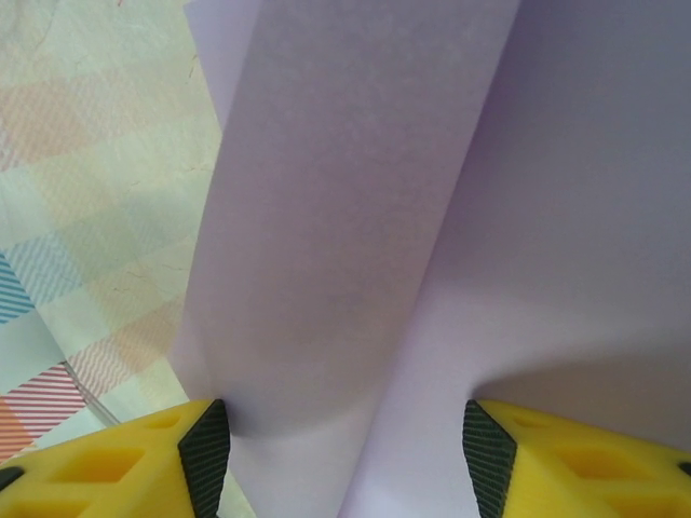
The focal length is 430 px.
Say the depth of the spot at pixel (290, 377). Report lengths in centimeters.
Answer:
9.6 cm
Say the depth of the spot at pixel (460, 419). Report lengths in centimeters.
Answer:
9.5 cm
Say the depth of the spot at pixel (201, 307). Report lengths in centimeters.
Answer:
9.6 cm
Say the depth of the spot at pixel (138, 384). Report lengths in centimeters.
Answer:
31.1 cm
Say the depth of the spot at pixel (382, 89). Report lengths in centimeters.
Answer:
6.7 cm
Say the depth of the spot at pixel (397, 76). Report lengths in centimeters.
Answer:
6.5 cm
